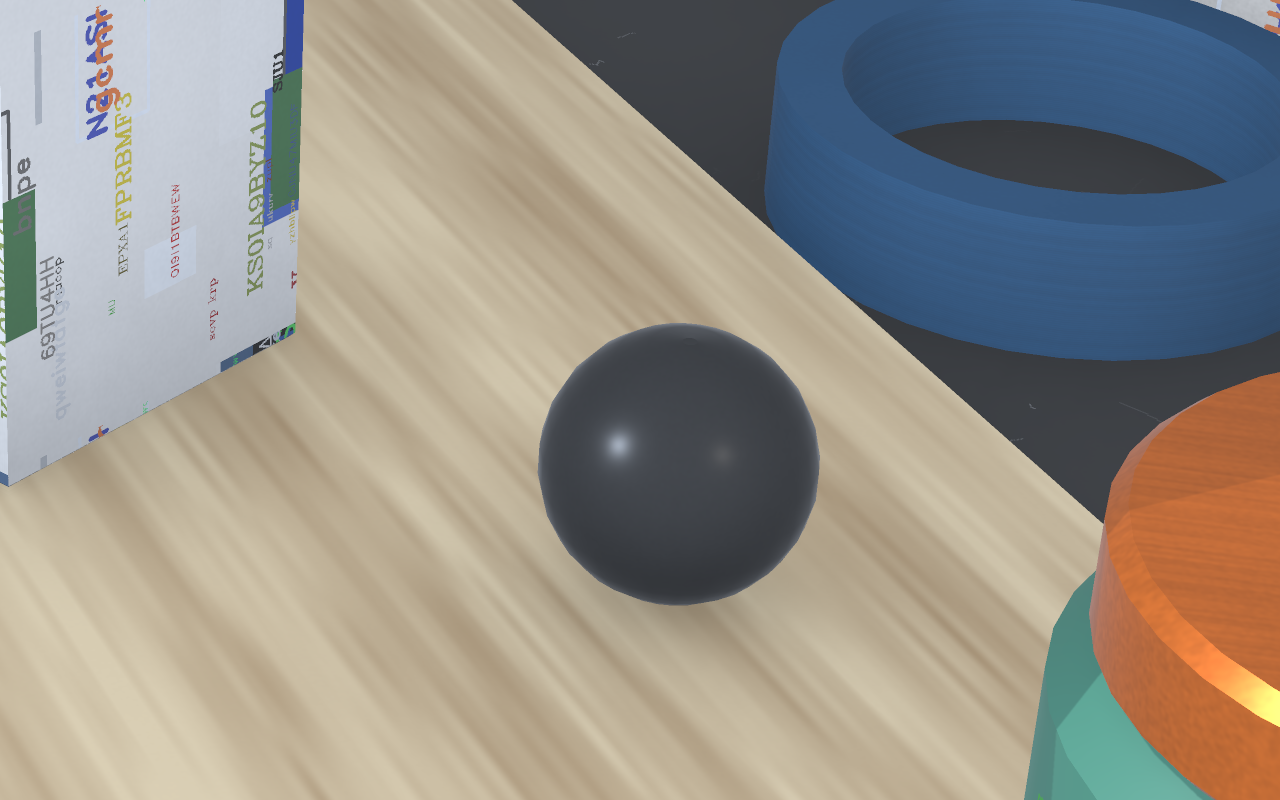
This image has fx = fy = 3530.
Input: in the picture how much farther away the point at (x=1079, y=129) is than the point at (x=488, y=698)
A. 18.3 centimeters B. 5.4 centimeters C. 9.9 centimeters D. 2.9 centimeters
Output: A. 18.3 centimeters
Input: Is the ball at (x=678, y=464) less than 88 centimeters away from where the picture was taken?
A. No B. Yes
Output: B. Yes
Input: How far into the scene is the point at (x=543, y=694), counting from the camera?
A. 30.7 centimeters B. 45.1 centimeters
Output: B. 45.1 centimeters
Input: Let me know the depth of the point at (x=370, y=767).
A. 81.0 centimeters B. 23.3 centimeters C. 12.5 centimeters D. 43.5 centimeters
Output: D. 43.5 centimeters
Input: So is the point at (x=1259, y=347) further from the camera than 130 centimeters, would you say?
A. Yes B. No
Output: B. No
